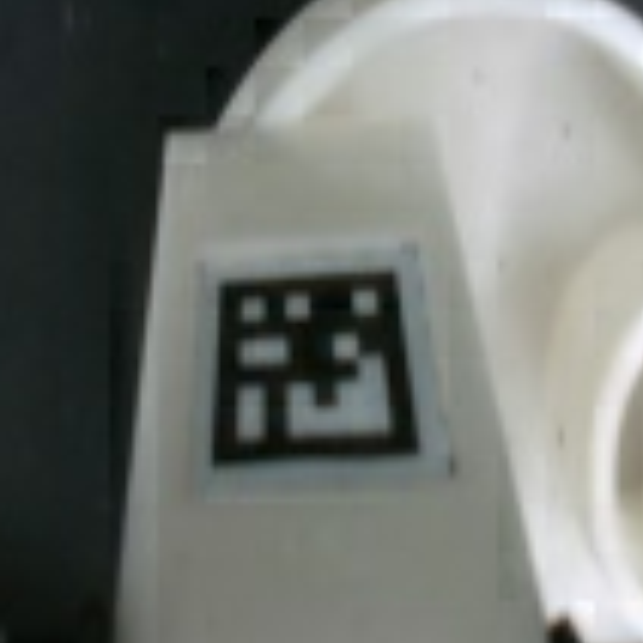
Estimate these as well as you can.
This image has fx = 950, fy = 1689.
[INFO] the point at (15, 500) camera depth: 0.164 m
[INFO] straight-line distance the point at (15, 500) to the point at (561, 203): 0.097 m
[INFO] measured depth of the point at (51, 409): 0.163 m
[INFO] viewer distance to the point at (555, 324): 0.161 m
